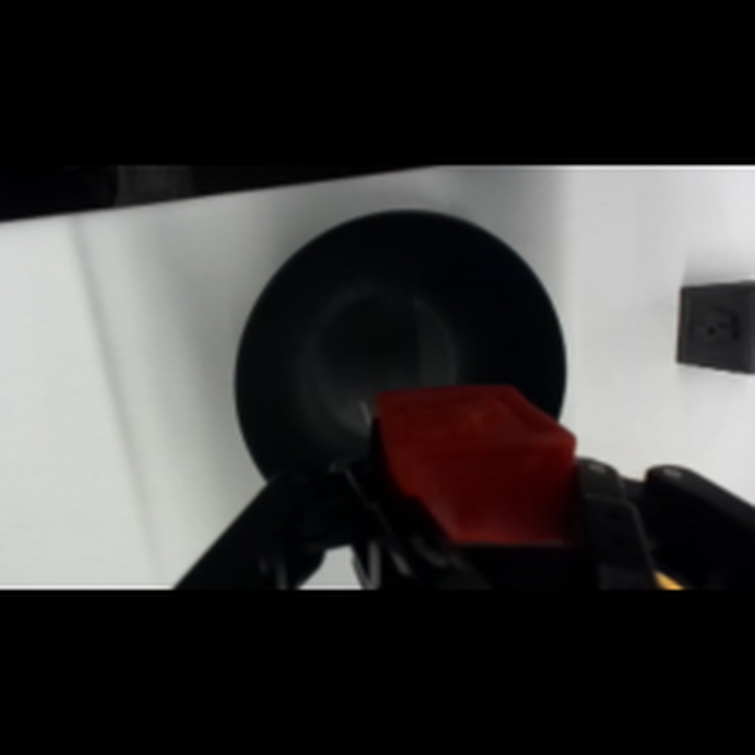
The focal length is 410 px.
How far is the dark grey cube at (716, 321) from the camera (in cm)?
27.5
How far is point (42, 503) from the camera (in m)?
0.257
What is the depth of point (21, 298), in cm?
23.6
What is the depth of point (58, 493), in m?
0.257
